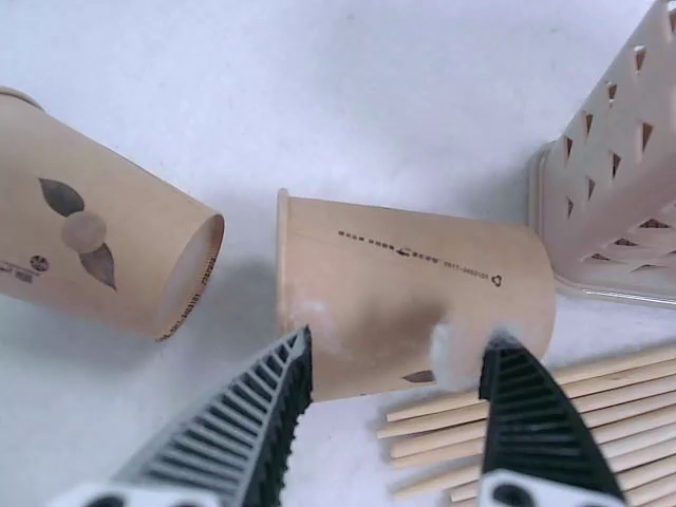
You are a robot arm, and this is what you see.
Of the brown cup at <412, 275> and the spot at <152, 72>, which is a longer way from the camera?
The spot at <152, 72> is farther.

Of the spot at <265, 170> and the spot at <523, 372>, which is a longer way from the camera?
The spot at <265, 170> is farther.

